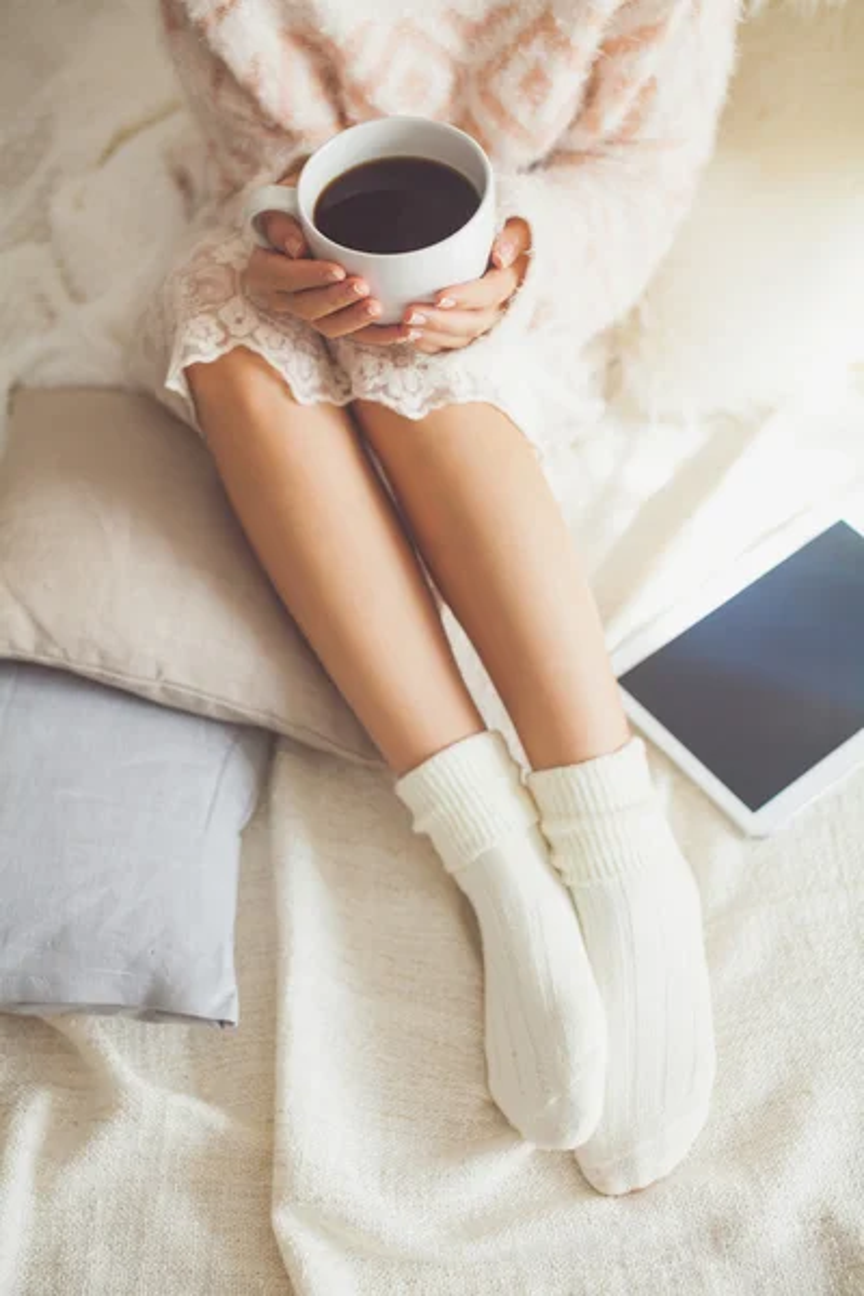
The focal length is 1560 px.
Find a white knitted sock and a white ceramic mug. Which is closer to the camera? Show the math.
White knitted sock: at (633, 964), depth ≈ 103.8 cm
White ceramic mug: at (394, 266), depth ≈ 91.1 cm
Compare the depths: 91.1 < 103.8
Closer to the camera: white ceramic mug
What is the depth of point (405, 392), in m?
1.044
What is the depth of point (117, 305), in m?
1.266
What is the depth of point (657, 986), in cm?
103.3
